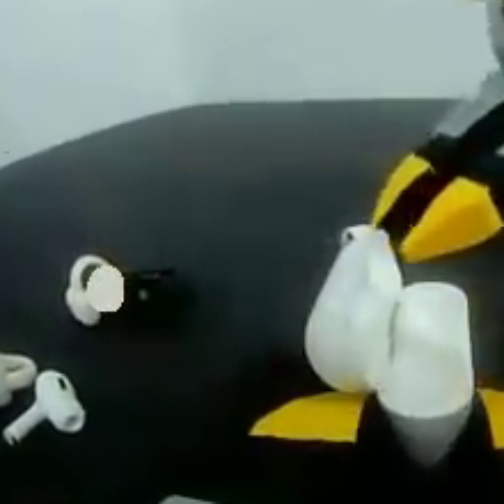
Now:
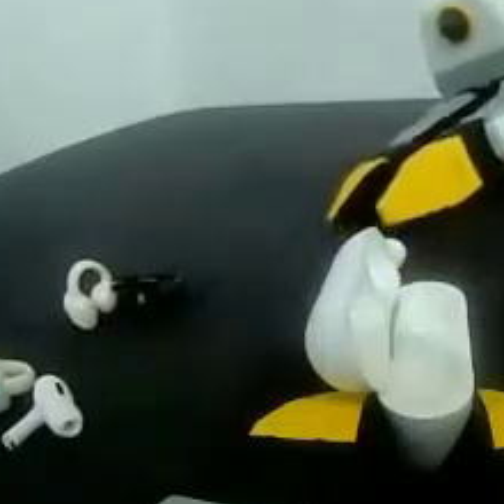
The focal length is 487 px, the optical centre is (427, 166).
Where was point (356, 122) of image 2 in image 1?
[359, 122]
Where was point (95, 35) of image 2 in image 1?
[99, 31]
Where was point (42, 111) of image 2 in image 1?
[45, 105]
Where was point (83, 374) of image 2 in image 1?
[85, 370]
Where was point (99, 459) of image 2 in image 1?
[100, 456]
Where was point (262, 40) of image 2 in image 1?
[266, 38]
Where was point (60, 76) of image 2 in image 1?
[64, 71]
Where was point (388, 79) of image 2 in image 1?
[392, 79]
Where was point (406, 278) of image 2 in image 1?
[408, 279]
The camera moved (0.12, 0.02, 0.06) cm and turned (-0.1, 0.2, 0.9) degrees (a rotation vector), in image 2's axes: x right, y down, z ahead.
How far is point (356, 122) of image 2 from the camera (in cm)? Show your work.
Match in image 1: (359, 122)
Lens distortion: small
With the camera's turn undone = (359, 122) rotated by (0.1, -0.2, -0.9) degrees = (357, 122)
Parallax in x = 357 - 356 = 1 px, too small to triangulate
Depth: about 55.9 cm
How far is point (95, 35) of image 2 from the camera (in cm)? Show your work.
Match in image 1: (99, 31)
Lens distortion: too large to triangulate
Depth: about 58.7 cm
